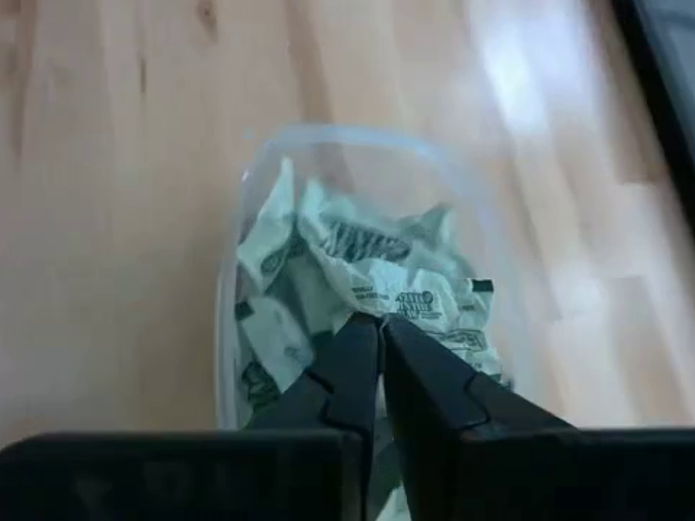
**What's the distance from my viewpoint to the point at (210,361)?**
I'd estimate 16.0 centimeters.

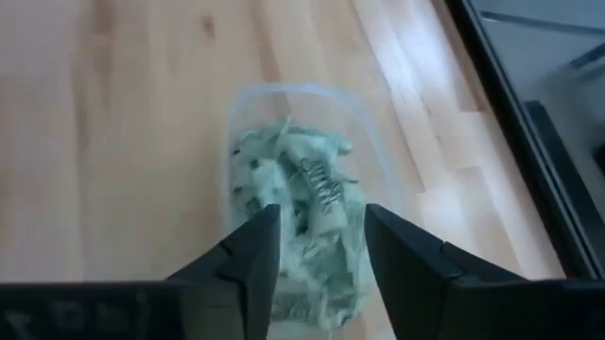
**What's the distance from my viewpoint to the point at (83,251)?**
I'd estimate 15.4 centimeters.

